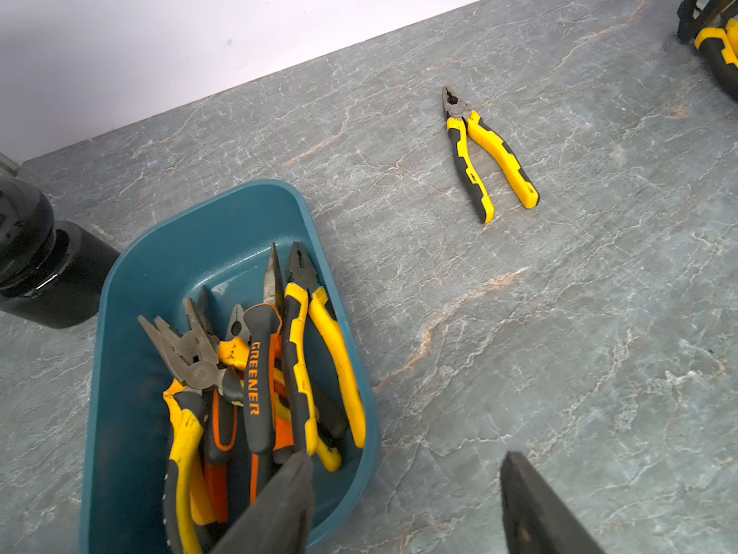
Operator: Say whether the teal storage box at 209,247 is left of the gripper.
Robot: Yep.
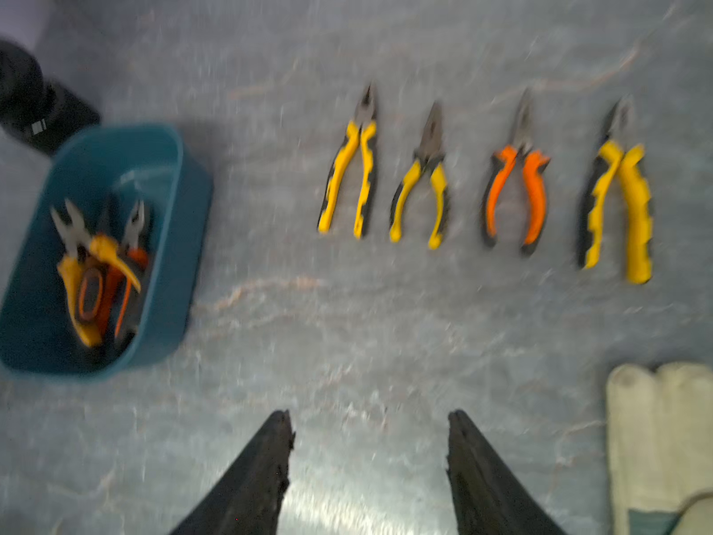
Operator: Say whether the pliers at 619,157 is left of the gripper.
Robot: Nope.
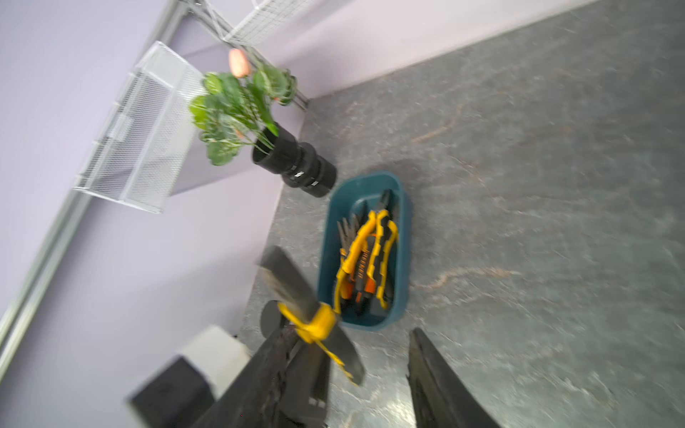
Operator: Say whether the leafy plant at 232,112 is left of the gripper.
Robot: Yep.
